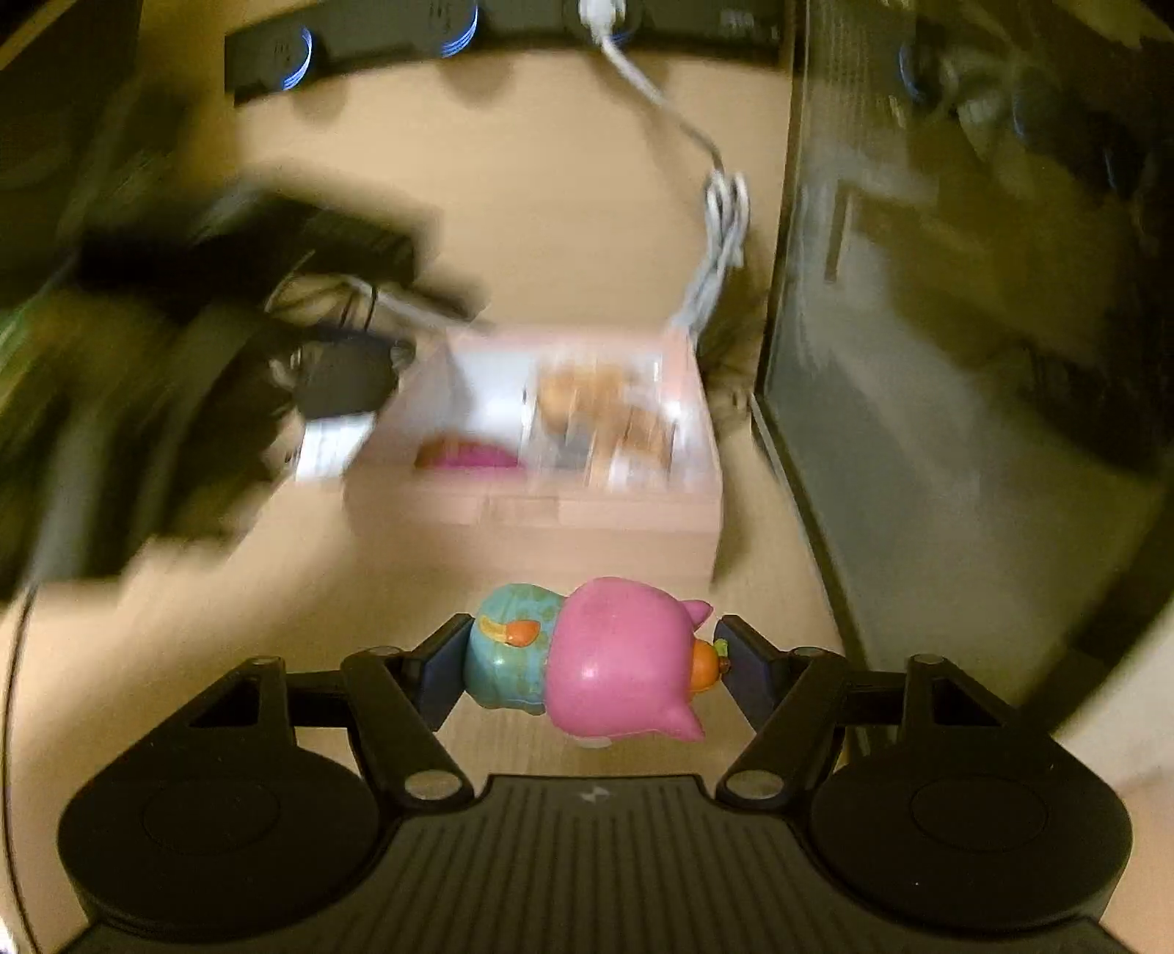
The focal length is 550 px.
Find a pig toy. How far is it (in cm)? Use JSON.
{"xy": [613, 660], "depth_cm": 11.1}
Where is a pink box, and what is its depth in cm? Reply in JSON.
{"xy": [523, 525], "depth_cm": 27.7}
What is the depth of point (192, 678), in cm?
22.8
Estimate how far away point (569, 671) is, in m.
0.112
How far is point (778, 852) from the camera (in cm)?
4.4
